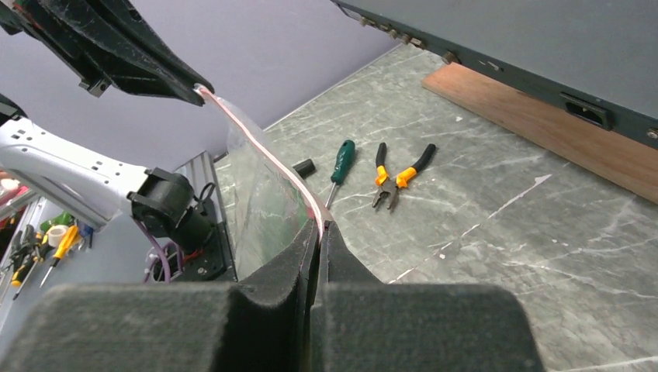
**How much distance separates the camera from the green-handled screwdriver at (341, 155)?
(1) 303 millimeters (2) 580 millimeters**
(2)

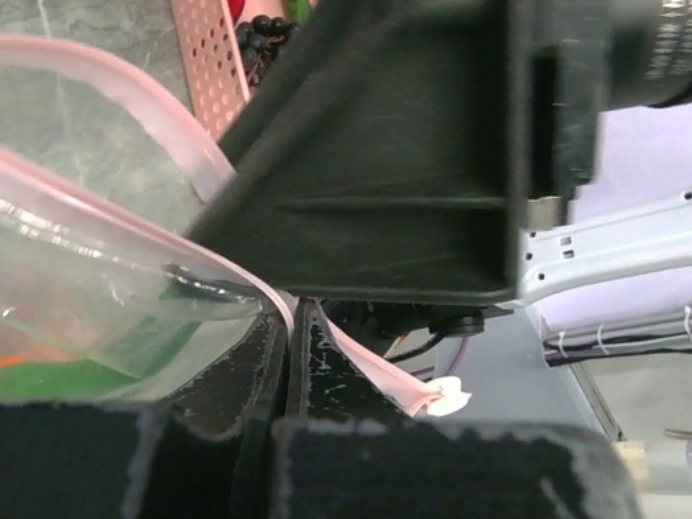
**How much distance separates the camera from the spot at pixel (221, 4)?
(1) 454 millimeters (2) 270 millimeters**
(1)

